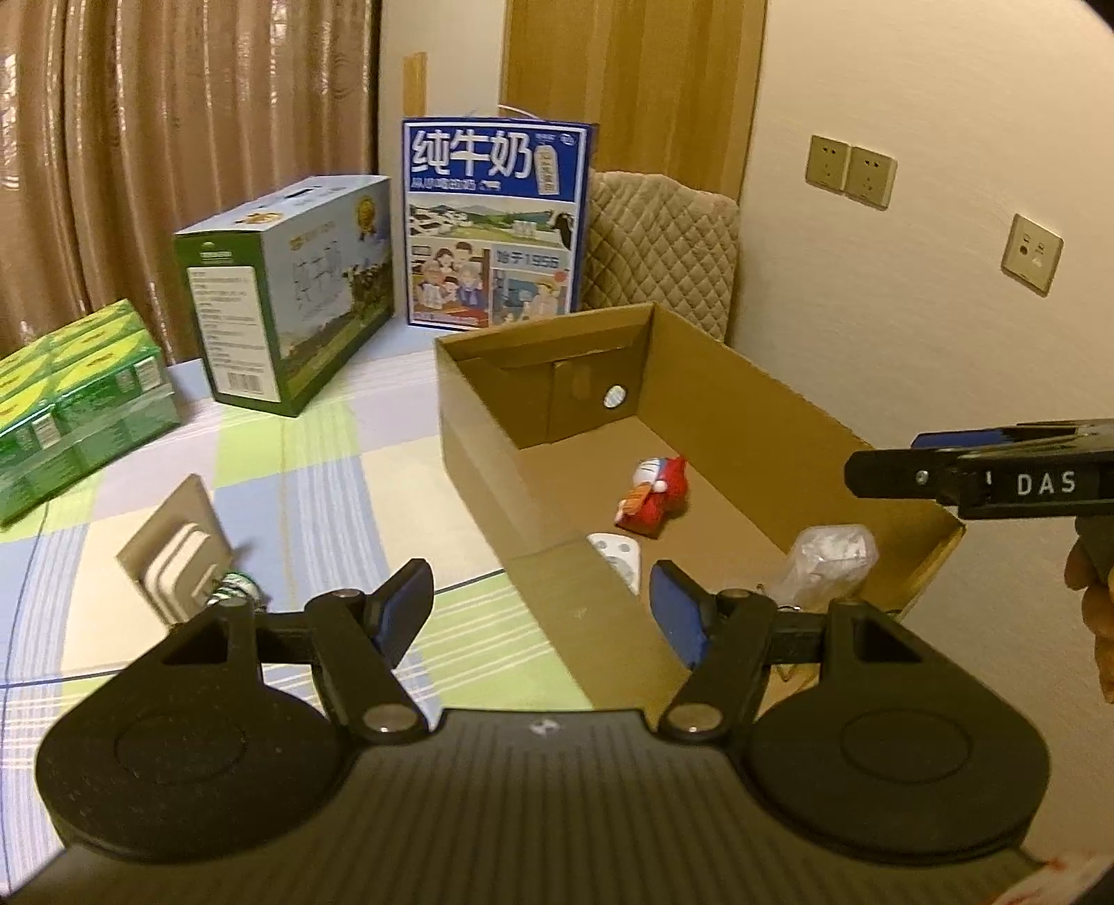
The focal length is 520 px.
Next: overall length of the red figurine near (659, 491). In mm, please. close to 65 mm
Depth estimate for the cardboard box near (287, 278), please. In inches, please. The camera is 17.1 in from the cardboard box near (287, 278).
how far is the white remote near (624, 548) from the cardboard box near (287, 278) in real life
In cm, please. Straight line: 38.8 cm.
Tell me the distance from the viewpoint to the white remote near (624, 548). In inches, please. Approximately 14.7 in.
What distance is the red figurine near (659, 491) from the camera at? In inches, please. Roughly 15.2 in from the viewpoint.
